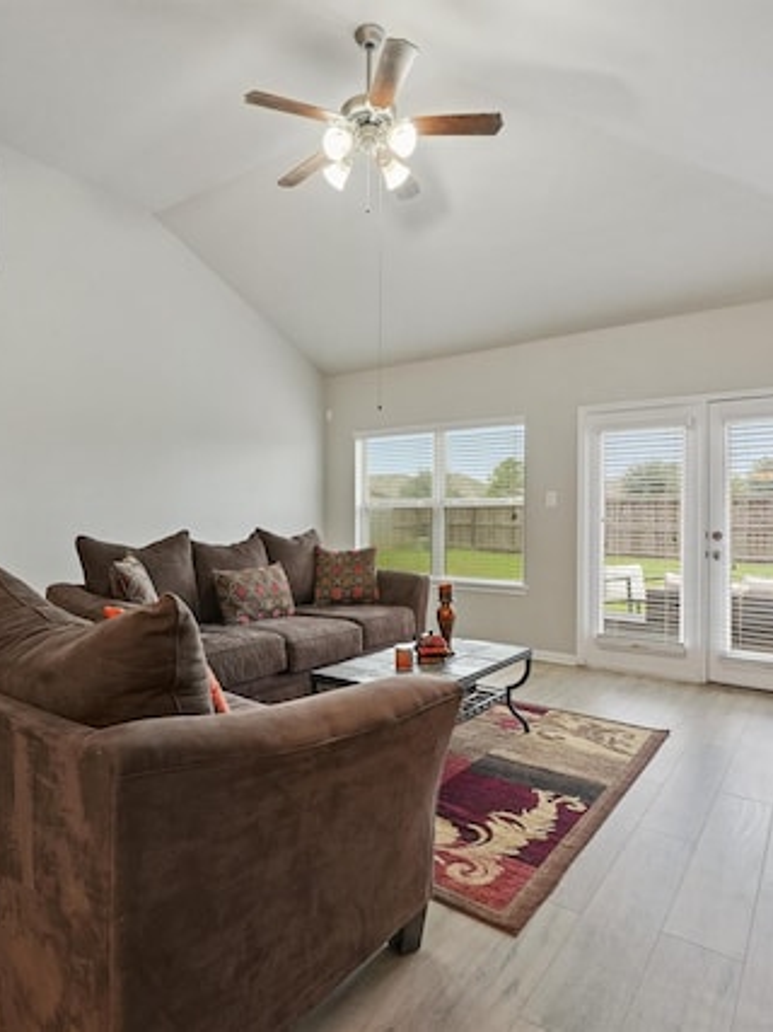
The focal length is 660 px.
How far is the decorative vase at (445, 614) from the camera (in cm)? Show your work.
Edges: (442, 582), (448, 645)
Actual size ≈ 32.8 cm
Size in the image = √((448 − 442)² + (645 − 582)²) = 63 px
Depth = focal length × actual size / size in the image = 660 × 32.8 / 63 = 343.6 cm
